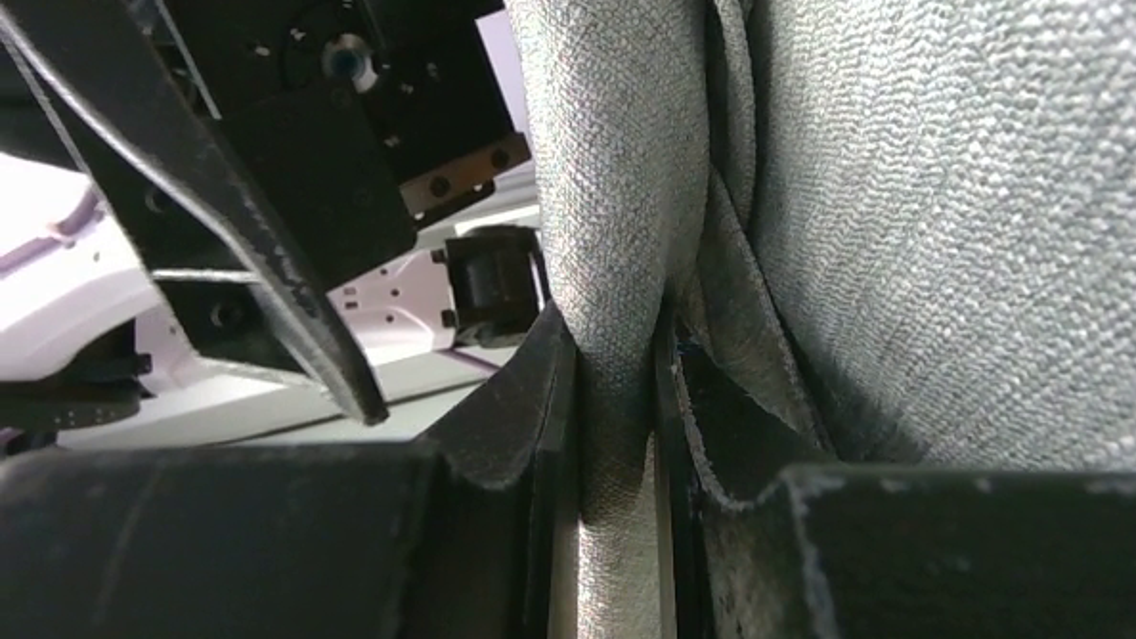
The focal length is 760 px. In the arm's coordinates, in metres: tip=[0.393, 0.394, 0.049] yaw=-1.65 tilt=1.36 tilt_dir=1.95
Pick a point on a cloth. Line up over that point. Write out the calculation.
Cloth: at (869, 10)
Going straight down, the gripper lands at: (620, 305)
Error right in the picture ~ -0.019 m (measured in the arm's xy plane; from this camera angle, the point appears right of the landing spot)
Error up in the picture ~ 0.067 m
Picture right, in the arm's axes = (cos(yaw), sin(yaw)) = (cos(-1.65), sin(-1.65)) = (-0.079, -0.997)
Picture up, in the arm's axes = (-sin(yaw), cos(yaw)) = (0.997, -0.079)
Move = error right * picture right + error up * picture up = -0.019 * (-0.079, -0.997) + 0.067 * (0.997, -0.079) = (0.068, 0.014) m
Goal = tip + move = (0.393, 0.394) + (0.068, 0.014) = (0.461, 0.408) m
Length of the move = sqrt(0.068**2 + 0.014**2) = 0.069 m
Lined up before the move (within 0.02 m)? 0.069 >= 0.02, so no
